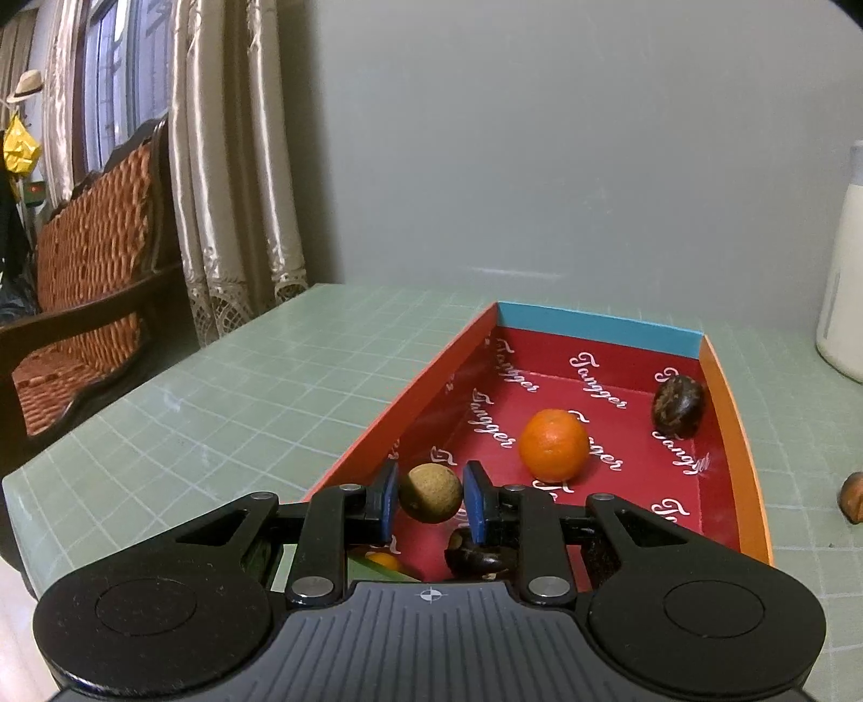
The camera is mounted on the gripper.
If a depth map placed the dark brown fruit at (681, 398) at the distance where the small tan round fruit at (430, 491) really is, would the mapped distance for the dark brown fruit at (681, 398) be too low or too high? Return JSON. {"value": "too low"}
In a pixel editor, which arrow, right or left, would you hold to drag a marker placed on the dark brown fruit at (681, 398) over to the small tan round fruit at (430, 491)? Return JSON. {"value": "left"}
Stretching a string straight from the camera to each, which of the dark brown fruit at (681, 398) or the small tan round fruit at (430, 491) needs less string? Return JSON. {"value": "the small tan round fruit"}
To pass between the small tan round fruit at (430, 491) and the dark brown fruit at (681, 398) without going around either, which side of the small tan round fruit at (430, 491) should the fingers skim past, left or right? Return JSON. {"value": "right"}
